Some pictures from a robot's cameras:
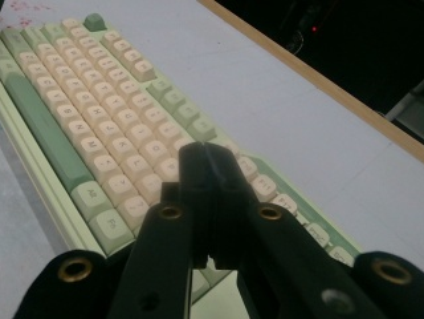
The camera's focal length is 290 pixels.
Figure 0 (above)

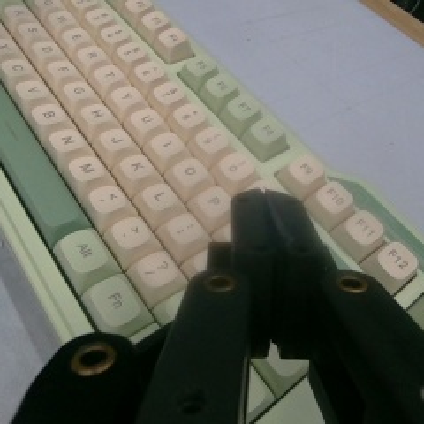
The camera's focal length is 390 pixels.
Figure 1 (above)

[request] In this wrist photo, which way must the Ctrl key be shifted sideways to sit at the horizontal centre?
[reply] Right
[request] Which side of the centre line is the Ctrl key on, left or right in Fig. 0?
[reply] Left
